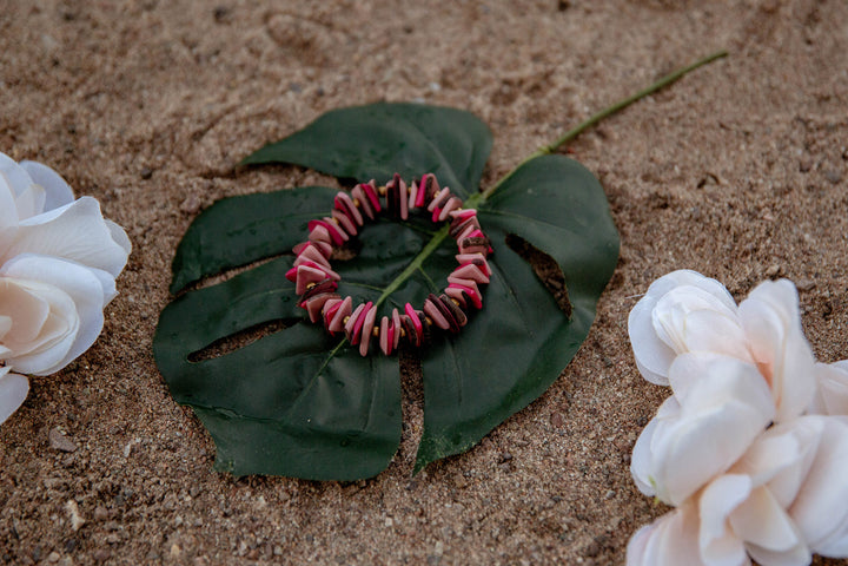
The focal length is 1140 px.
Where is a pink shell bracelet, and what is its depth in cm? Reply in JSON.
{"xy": [364, 315], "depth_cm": 46.3}
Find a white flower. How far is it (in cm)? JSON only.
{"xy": [727, 334], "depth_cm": 40.4}
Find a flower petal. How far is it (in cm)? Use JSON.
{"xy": [704, 425], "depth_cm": 37.5}
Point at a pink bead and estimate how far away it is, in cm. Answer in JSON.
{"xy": [366, 329], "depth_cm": 45.8}
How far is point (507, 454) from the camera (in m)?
0.453
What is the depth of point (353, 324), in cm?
46.1
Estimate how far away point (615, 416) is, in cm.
46.1
